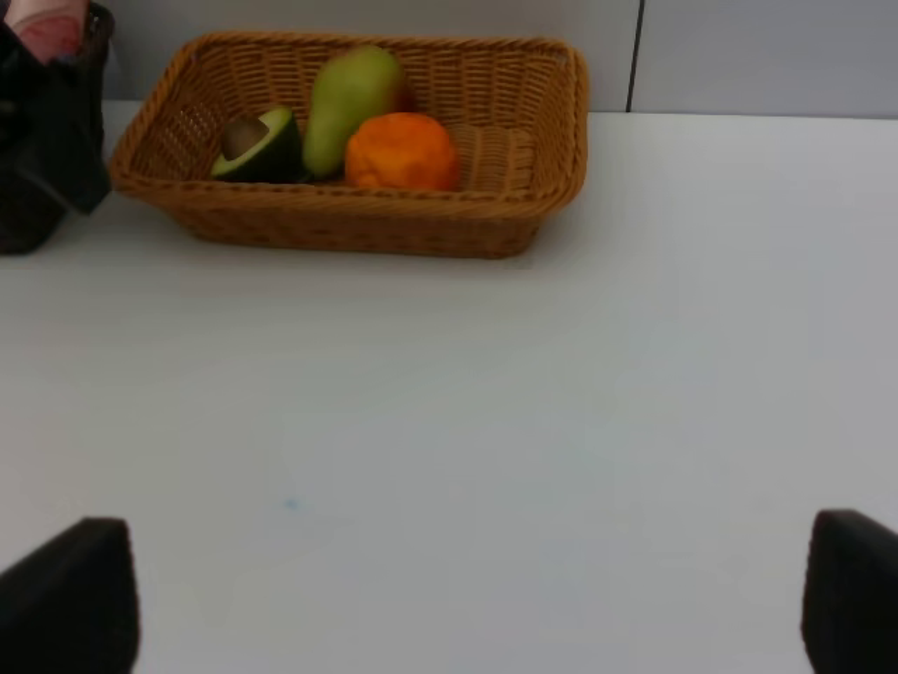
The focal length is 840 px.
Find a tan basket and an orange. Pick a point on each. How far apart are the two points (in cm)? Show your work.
Tan basket: pixel (510, 98), depth ~ 63.0 cm
Orange: pixel (407, 150), depth ~ 53.2 cm
Difference in the image plane ~ 9.4 cm
Depth difference = 63.0 - 53.2 = 9.8 cm
Distance = sqrt(difference in the image plane**2 + depth difference**2) = sqrt(9.4**2 + 9.8**2) = 13.6 cm
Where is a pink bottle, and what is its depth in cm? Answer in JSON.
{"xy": [48, 27], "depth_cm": 57.9}
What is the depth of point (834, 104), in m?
0.65
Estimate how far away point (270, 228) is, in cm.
54.7
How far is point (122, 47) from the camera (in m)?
0.67
